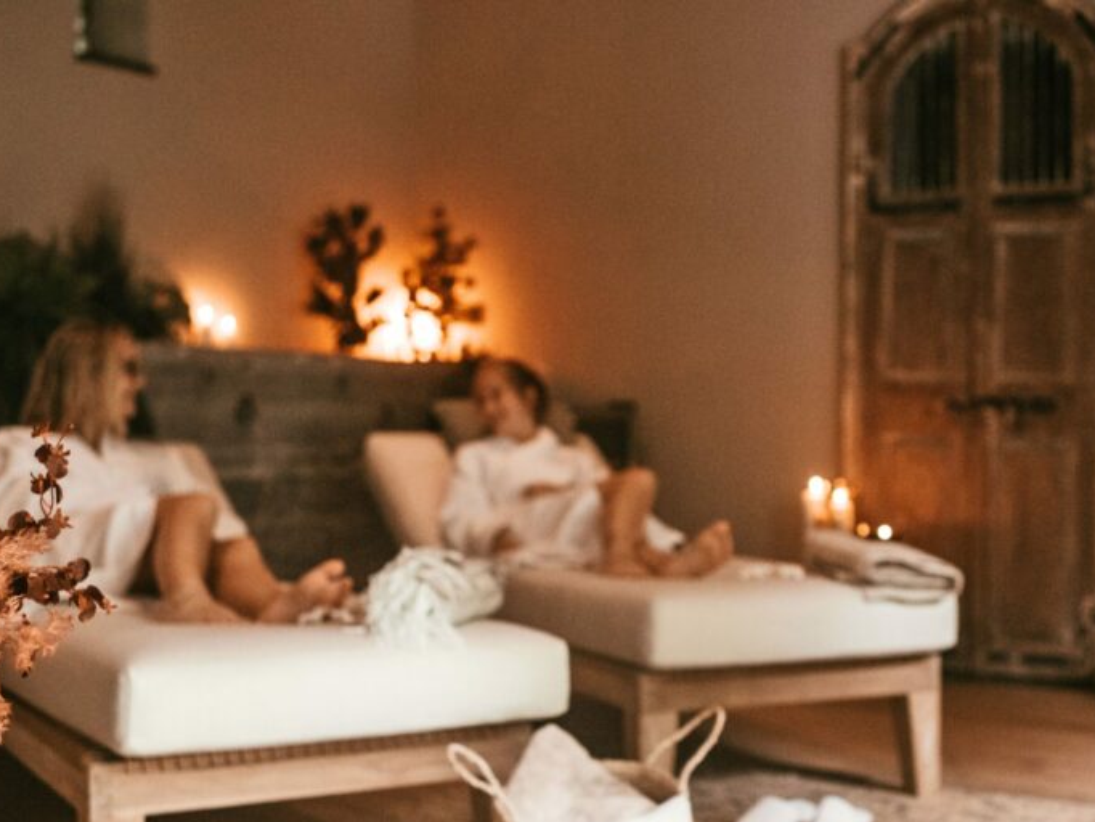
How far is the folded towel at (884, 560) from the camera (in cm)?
341.2
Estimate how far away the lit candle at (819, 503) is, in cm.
545.7
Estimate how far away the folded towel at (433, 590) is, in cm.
276.2
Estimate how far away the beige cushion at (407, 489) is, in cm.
445.7
